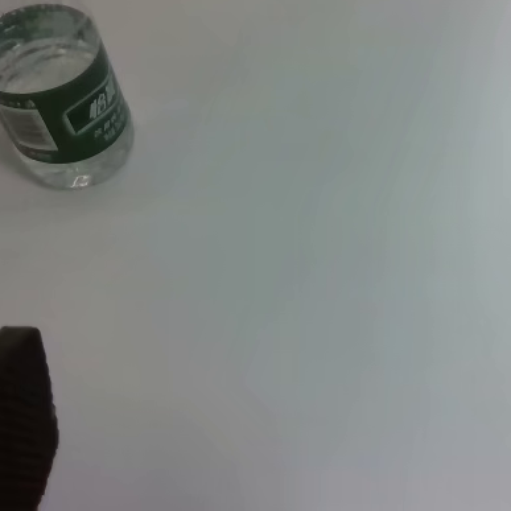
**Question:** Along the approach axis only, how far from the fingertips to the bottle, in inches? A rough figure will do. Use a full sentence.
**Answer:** Counting only the direction the gripper points, the bottle is ahead of the jaw tips by 10 in.

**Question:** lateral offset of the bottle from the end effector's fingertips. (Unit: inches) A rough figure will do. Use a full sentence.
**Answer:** The left/right displacement of the bottle relative to the tool tip is 6 in to the left.

